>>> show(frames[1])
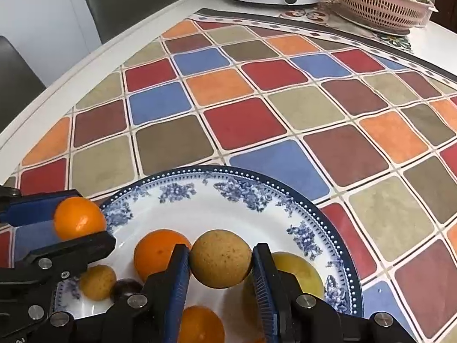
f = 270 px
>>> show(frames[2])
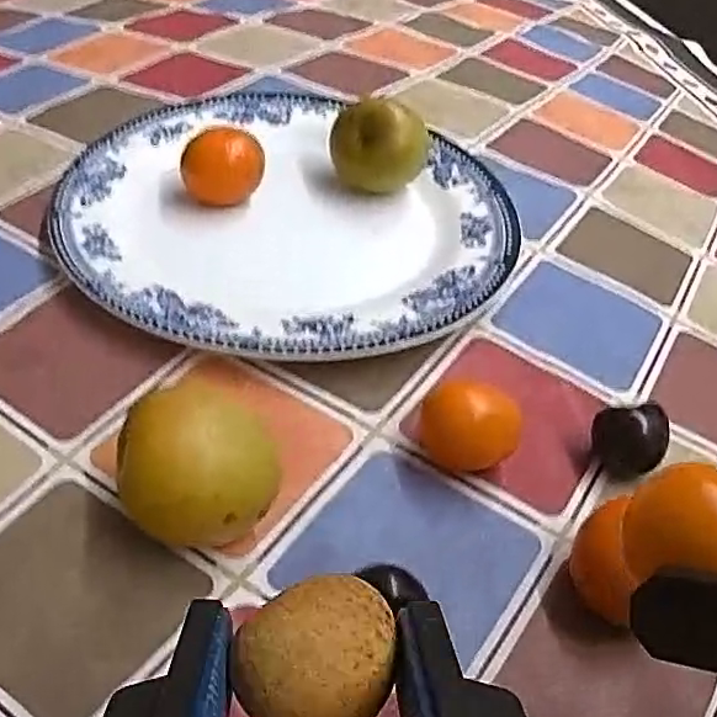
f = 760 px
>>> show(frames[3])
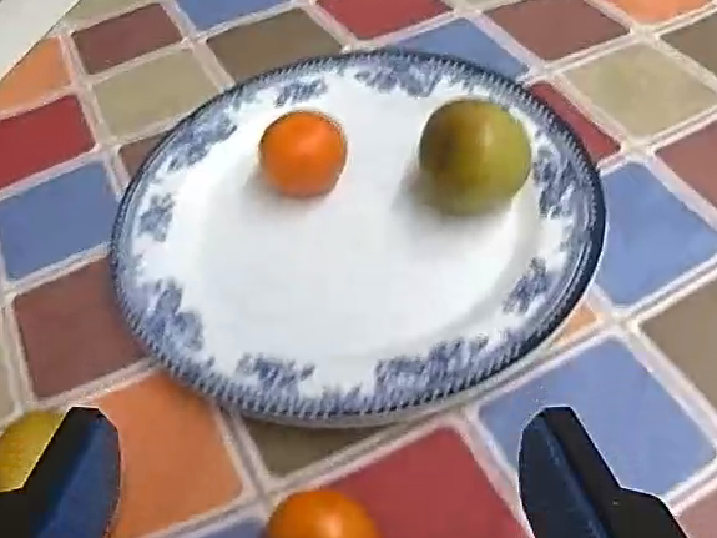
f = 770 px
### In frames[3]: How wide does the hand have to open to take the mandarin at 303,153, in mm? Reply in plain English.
The mandarin at 303,153 measures 40 millimeters across.

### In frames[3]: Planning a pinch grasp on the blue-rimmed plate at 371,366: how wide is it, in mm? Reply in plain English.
The physical width of the blue-rimmed plate at 371,366 comes out to 216 millimeters.

